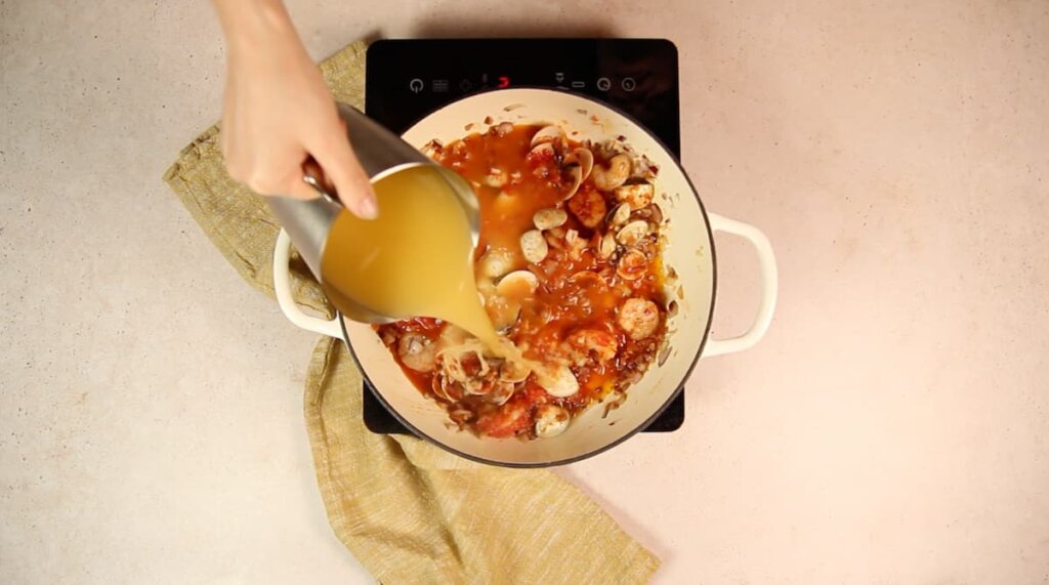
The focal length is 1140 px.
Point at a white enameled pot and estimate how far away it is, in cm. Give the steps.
Pixel: (676, 257)
Endpoints: (362, 370), (744, 223)
Apparent span = sqrt((744 - 362)**2 + (370 - 223)**2) = 409 px
Physical span ~ 34.1 cm
Distance = focal length * physical span / apparent span = 1140 * 34.1 / 409 = 95.0 cm
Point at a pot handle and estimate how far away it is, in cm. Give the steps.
Pixel: (766, 286)
Endpoints: (746, 348), (751, 225)
Apparent span = sqrt((751 - 746)**2 + (348 - 225)**2) = 123 px
Physical span ~ 9.8 cm
Distance = focal length * physical span / apparent span = 1140 * 9.8 / 123 = 90.8 cm
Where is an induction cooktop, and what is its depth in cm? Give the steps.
Pixel: (523, 64)
Endpoints: (397, 133), (674, 64)
Apparent span = sqrt((674 - 397)**2 + (133 - 64)**2) = 285 px
Physical span ~ 24.7 cm
Distance = focal length * physical span / apparent span = 1140 * 24.7 / 285 = 98.8 cm
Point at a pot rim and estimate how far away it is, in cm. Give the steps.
Pixel: (680, 381)
Endpoints: (475, 460), (664, 142)
Apparent span = sqrt((664 - 475)**2 + (460 - 142)**2) = 370 px
Physical span ~ 29.5 cm
Distance = focal length * physical span / apparent span = 1140 * 29.5 / 370 = 90.9 cm
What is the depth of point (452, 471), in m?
1.022
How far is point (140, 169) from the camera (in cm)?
102.3
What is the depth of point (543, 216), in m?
0.969
